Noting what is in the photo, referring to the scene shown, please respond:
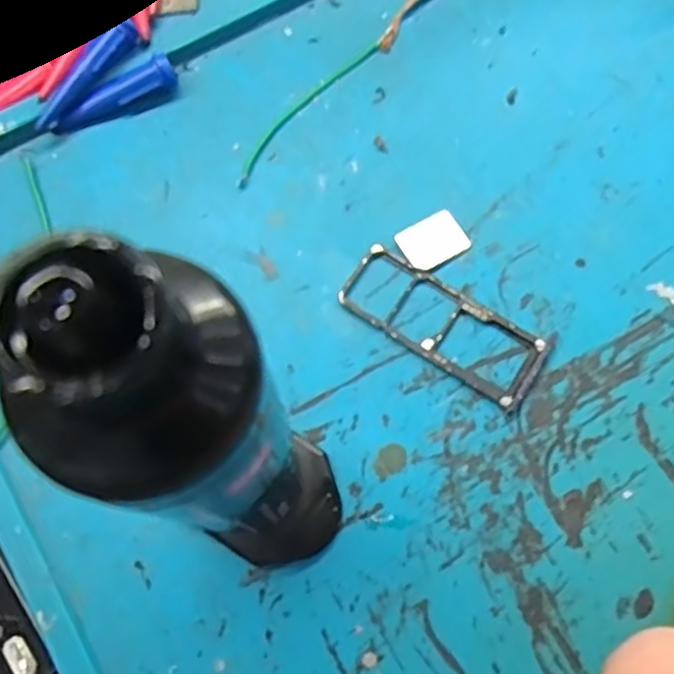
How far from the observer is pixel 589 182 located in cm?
14.2

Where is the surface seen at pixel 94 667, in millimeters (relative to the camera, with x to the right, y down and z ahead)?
(-39, 53, 114)

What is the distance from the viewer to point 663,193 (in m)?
0.14

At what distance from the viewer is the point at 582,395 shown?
0.13 meters

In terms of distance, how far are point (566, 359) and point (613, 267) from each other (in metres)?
0.02

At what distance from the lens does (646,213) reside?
14.0cm

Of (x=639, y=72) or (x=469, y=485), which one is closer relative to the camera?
(x=469, y=485)

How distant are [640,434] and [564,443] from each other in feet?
0.04

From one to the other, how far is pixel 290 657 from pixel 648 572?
62 millimetres

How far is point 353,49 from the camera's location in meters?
0.15

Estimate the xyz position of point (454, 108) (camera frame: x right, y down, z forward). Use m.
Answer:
(0.024, -0.047, 0.147)

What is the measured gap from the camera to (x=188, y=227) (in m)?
0.14

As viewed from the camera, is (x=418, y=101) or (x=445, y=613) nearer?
(x=445, y=613)

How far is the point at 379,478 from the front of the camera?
12.4cm

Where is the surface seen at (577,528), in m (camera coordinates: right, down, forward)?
(0.041, 0.033, 0.122)

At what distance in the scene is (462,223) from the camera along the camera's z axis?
0.14 m

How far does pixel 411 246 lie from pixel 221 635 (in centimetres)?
7.7

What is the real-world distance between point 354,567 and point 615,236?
8.0 cm

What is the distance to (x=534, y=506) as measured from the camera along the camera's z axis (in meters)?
0.12

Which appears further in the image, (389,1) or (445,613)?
(389,1)

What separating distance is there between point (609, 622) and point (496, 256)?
2.65 inches
